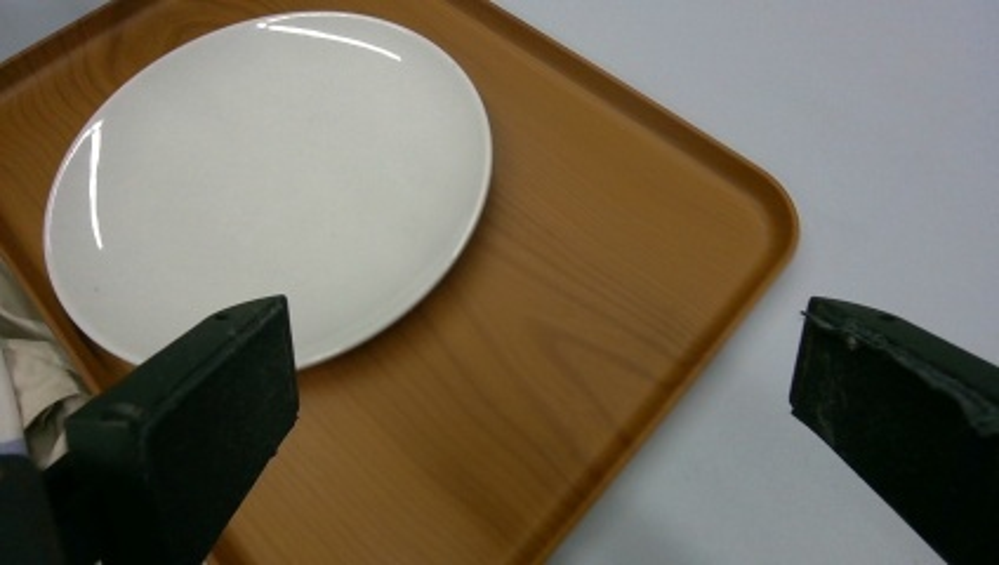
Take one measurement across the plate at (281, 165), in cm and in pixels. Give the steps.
True size: about 20.5 cm
Edge pixels: (53, 189), (488, 189)
Size in the image = 488 - 53 = 435 px
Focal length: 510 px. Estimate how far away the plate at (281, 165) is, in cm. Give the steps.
Distance from the camera = focal length * true size / size in the image = 510 * 20.5 / 435 = 24.0 cm
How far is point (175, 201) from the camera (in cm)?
24.6
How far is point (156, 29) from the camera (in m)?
0.308
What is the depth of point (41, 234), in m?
0.249
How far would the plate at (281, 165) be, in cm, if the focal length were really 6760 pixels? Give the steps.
Distance from the camera = focal length * true size / size in the image = 6760 * 20.5 / 435 = 318.6 cm
